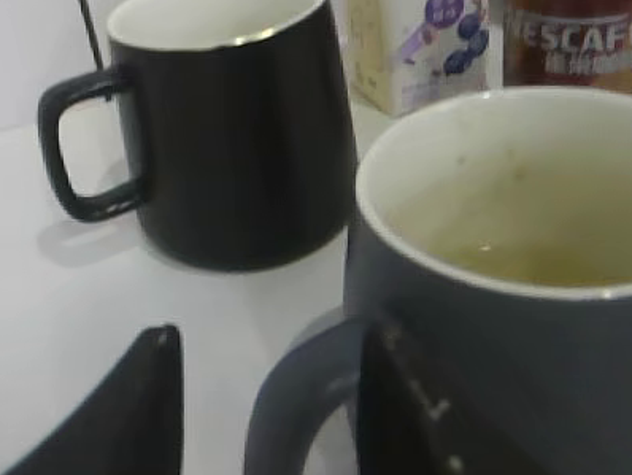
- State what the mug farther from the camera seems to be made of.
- It seems to be made of glazed ceramic.
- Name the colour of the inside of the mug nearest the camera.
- Off-white
- I want to know how far point <426, 26> is from the camera.
- 356 mm
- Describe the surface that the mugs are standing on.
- A smooth white tabletop
- Under 61 mm from the camera, the cup at <567, 328>? Yes or no?
- no
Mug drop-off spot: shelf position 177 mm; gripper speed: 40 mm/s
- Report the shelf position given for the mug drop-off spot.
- The mug drop-off spot is at shelf position 177 mm.
- Distance, the cup at <567, 328> to point <394, 213>?
- 58 mm
- Range to point <567, 108>?
- 193 mm
